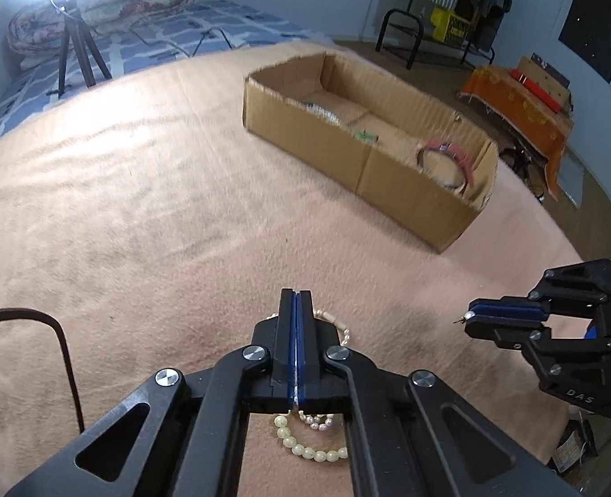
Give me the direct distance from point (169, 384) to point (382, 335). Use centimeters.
16

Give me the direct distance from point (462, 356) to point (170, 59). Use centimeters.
66

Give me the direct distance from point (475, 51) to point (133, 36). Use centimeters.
274

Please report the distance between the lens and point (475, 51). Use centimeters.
174

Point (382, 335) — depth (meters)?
0.19

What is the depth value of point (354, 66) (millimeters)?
316

